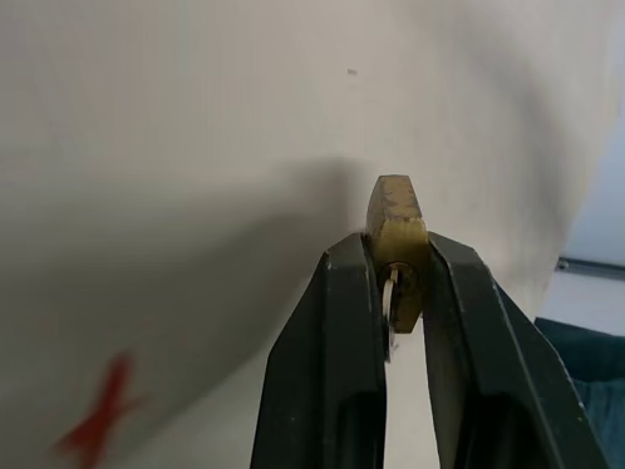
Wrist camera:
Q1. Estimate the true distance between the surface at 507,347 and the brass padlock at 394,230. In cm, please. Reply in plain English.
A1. The distance is about 3.2 cm.

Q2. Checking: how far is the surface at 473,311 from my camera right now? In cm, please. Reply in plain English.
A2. It's about 6.8 cm away.

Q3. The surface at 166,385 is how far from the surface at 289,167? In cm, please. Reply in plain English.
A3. About 4.3 cm apart.

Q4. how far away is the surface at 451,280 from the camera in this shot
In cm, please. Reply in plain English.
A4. Approximately 7.6 cm.

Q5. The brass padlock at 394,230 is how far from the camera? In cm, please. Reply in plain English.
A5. Around 9.0 cm.

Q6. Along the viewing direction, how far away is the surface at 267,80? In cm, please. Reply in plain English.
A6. Approximately 8.8 cm.

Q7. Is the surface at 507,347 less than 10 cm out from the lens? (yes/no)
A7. yes

